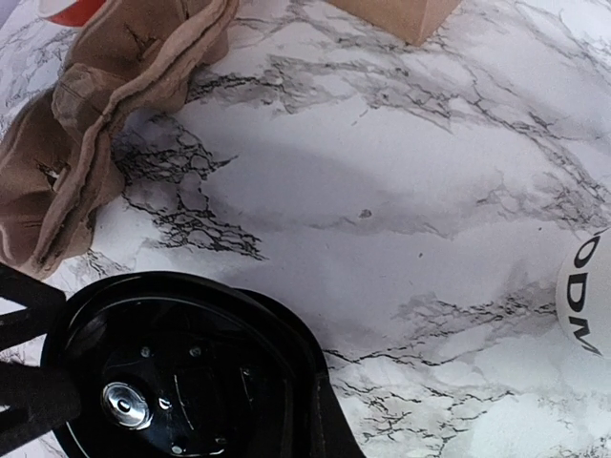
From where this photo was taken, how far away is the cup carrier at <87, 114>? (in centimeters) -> It's about 14.1 centimeters away.
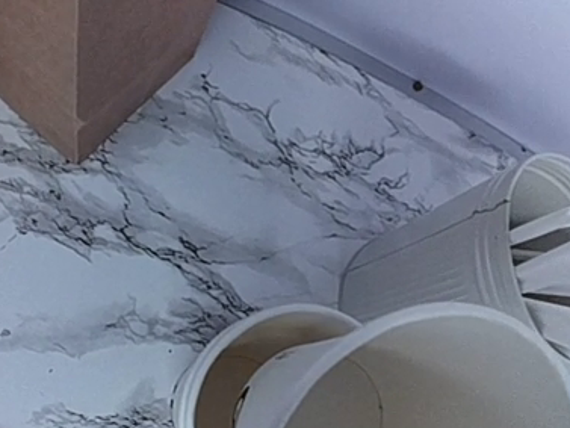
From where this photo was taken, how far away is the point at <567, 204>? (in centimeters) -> It's about 26.8 centimeters away.
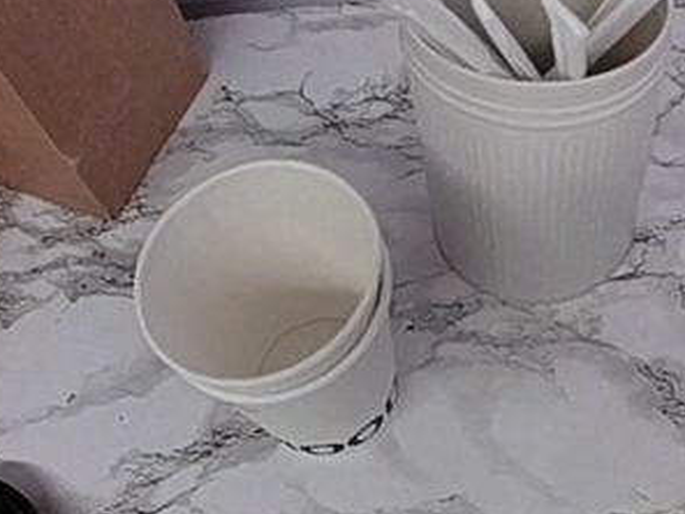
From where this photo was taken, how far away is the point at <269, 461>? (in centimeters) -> It's about 36.4 centimeters away.
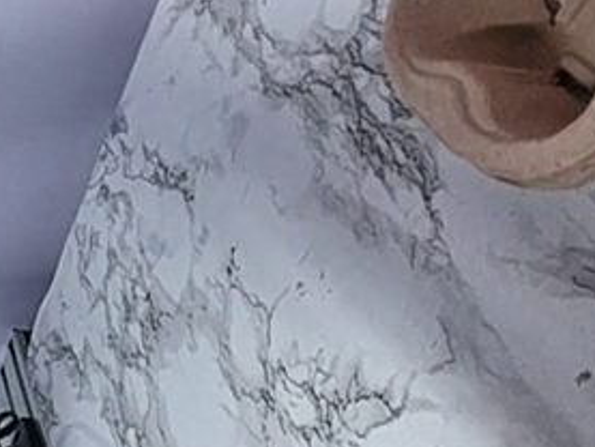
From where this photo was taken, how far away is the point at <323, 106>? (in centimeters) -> It's about 33.7 centimeters away.
